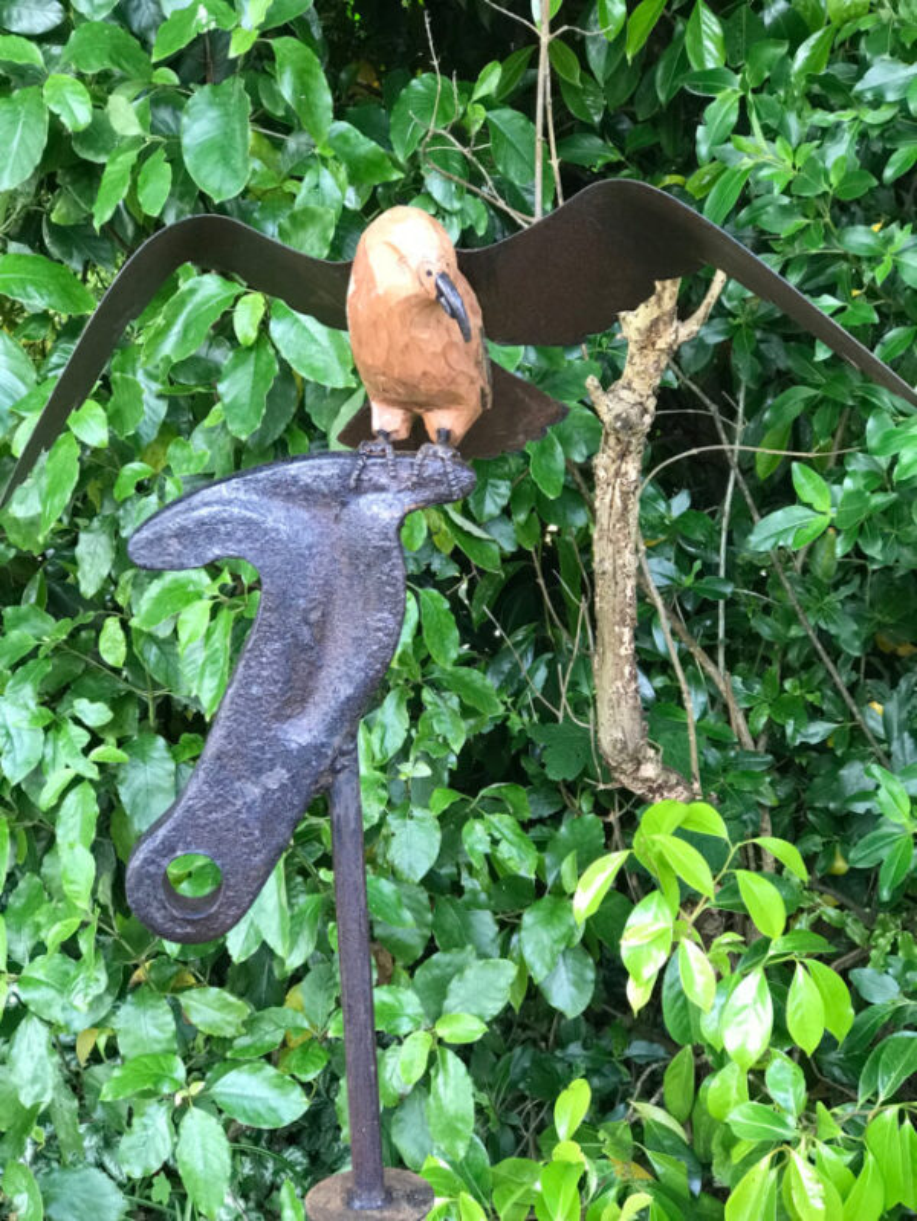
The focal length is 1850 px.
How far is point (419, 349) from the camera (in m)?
0.808
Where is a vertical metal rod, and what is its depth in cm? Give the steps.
Location: (356, 980)
Edge pixels: (347, 746), (370, 1204)
Size in pixels = sqrt((370 - 347)^2 + (1204 - 746)^2) = 459 px
Actual size: about 19.7 cm
Depth = focal length * actual size / size in pixels = 1850 * 19.7 / 459 = 79.4 cm
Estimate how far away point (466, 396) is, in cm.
83.5
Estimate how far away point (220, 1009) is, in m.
1.192
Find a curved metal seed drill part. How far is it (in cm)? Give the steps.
Location: (283, 660)
Edge pixels: (187, 940), (352, 454)
Size in pixels = sqrt((352 - 187)^2 + (940 - 454)^2) = 513 px
Actual size: about 21.7 cm
Depth = focal length * actual size / size in pixels = 1850 * 21.7 / 513 = 78.3 cm
